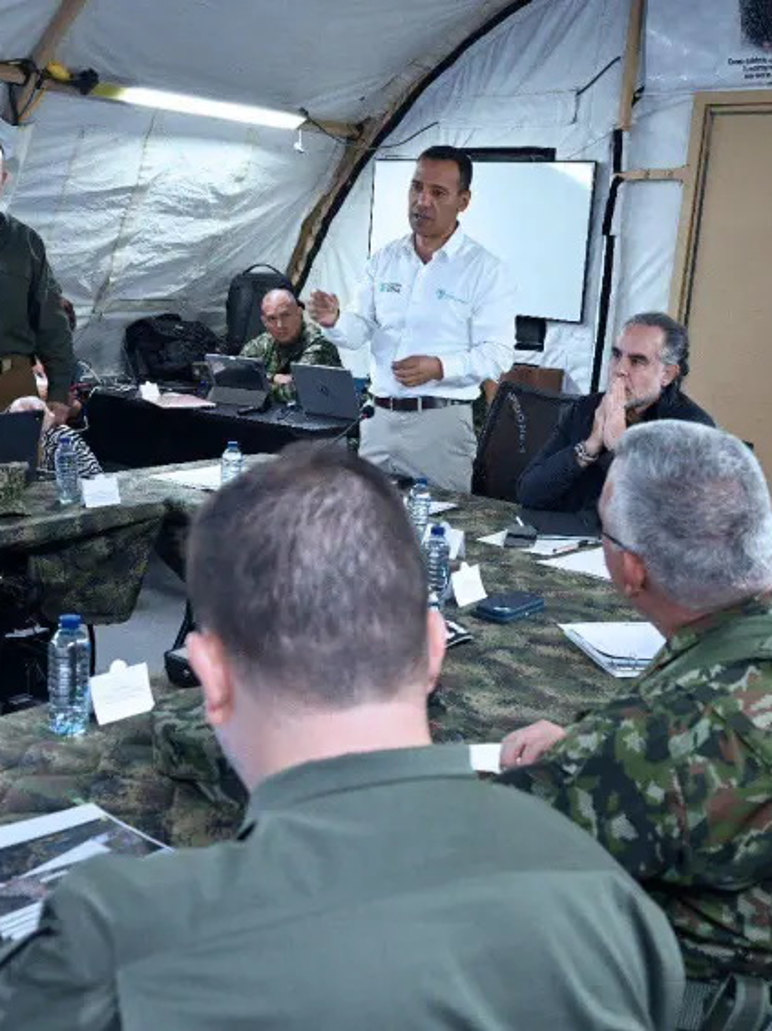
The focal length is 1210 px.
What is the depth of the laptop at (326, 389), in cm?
530.9
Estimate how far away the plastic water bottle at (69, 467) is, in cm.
348.2
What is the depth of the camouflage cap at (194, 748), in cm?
164.8
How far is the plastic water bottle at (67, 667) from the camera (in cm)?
184.2
